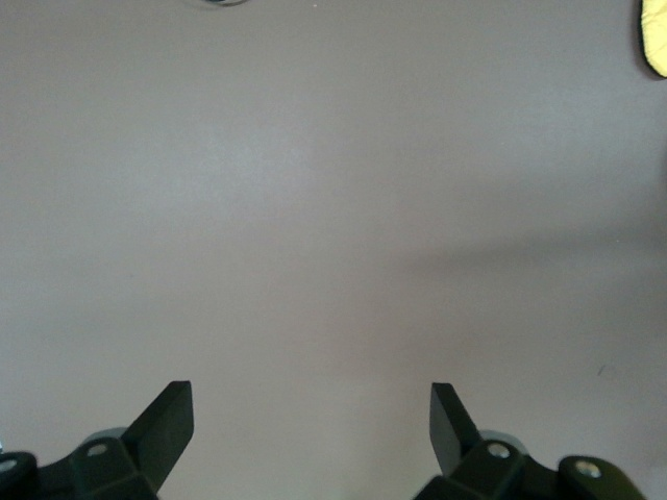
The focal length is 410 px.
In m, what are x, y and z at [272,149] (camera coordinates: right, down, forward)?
(-0.094, -0.154, 0.592)

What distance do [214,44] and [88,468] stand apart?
0.599 m

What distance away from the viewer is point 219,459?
0.702 meters

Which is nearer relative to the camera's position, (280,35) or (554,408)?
(280,35)

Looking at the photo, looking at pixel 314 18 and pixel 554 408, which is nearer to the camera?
pixel 314 18

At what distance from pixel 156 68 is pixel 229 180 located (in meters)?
0.190

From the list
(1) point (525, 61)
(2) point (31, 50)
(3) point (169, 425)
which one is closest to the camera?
(3) point (169, 425)

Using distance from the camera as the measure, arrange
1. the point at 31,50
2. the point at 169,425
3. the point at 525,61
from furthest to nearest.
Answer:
the point at 31,50 → the point at 525,61 → the point at 169,425

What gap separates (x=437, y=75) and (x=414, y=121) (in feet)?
0.222

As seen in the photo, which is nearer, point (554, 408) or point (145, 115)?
point (145, 115)

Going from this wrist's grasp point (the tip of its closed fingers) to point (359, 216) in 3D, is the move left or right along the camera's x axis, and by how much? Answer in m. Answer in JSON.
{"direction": "right", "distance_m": 0.043}

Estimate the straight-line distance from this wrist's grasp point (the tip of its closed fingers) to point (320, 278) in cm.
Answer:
46.1

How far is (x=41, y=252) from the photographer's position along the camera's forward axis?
2.136 ft

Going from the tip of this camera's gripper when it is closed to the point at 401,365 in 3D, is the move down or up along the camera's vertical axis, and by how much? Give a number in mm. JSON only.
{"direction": "down", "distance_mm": 114}

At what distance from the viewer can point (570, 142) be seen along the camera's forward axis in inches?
22.05

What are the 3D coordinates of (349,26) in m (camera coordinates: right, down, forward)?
(0.018, -0.314, 0.552)

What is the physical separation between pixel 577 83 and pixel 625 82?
0.062m

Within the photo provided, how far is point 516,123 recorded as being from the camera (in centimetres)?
56.1

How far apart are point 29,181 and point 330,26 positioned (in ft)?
1.708

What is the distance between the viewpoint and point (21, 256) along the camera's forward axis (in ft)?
2.148

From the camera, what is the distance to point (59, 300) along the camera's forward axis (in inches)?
26.19

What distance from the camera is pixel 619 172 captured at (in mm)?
563

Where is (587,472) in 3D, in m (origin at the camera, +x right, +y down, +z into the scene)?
(0.059, 0.052, 0.095)

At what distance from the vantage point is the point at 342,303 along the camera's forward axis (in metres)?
0.629

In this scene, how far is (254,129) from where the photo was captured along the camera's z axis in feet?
1.929

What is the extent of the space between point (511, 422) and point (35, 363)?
0.807 metres

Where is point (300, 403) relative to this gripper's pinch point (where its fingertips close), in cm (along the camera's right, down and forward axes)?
(-5.0, 18.5, 50.4)
